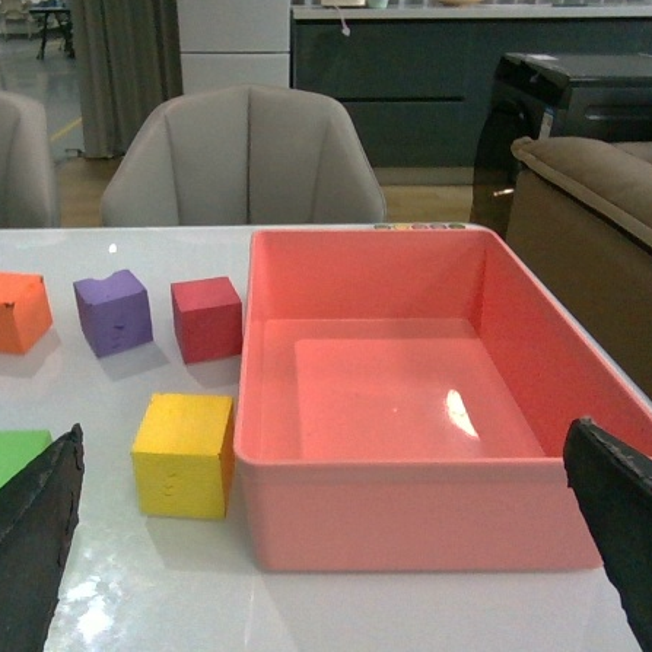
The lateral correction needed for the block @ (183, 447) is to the left.
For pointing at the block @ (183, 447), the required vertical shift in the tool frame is down.
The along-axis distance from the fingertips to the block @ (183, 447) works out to 20.9 centimetres.
